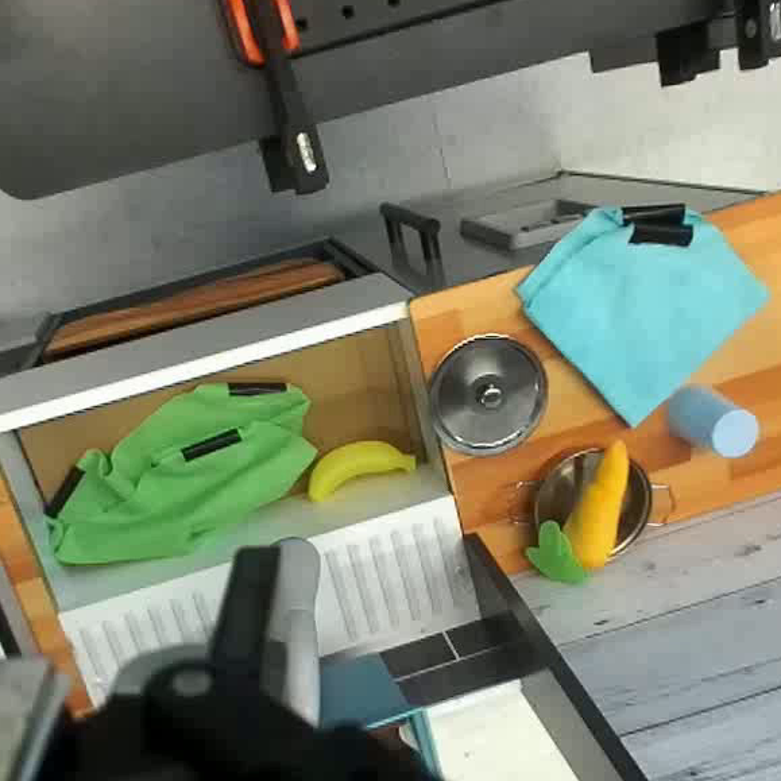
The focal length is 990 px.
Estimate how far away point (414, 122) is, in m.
1.238
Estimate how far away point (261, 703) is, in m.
0.110
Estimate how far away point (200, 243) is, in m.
1.252
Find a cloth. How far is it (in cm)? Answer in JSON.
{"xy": [637, 309], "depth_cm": 73.9}
